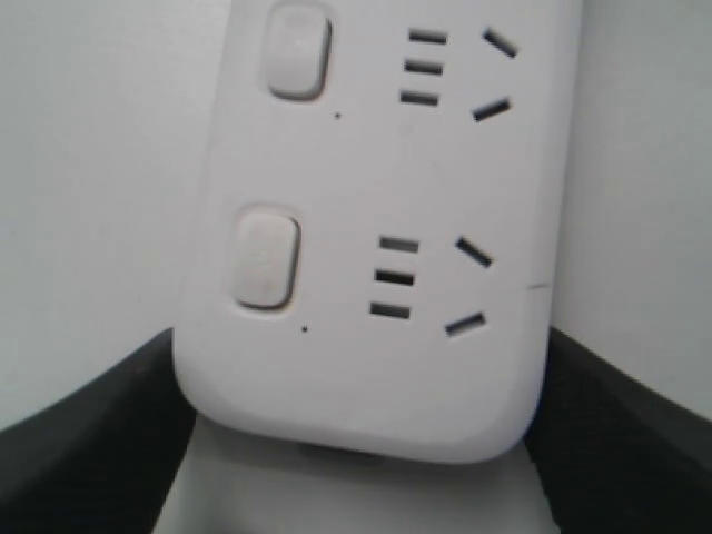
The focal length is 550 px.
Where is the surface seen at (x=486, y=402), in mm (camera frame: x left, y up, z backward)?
(-23, -28, -95)

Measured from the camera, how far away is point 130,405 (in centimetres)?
9.1

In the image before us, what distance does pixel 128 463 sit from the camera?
9.2 centimetres

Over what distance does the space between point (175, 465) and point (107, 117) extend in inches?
3.33

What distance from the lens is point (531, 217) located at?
0.327ft

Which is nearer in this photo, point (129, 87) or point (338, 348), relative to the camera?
point (338, 348)

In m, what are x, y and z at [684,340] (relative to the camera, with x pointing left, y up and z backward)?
(-0.076, -0.023, -0.127)

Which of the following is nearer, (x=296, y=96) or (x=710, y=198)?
(x=296, y=96)

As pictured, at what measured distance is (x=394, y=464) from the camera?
4.88 inches

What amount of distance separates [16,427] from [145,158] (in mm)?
73

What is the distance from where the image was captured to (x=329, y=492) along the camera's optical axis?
0.124m

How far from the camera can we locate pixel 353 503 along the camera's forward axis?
12.3 cm

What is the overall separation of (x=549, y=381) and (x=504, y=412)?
0.017 m

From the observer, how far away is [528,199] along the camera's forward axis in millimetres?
100

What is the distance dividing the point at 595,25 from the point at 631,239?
54 mm

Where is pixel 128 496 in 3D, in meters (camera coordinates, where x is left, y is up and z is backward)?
(0.038, -0.043, -0.093)

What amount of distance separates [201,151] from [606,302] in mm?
103

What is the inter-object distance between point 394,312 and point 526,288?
0.024 meters

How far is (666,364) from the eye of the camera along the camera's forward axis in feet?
0.414

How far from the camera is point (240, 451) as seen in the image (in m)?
0.125
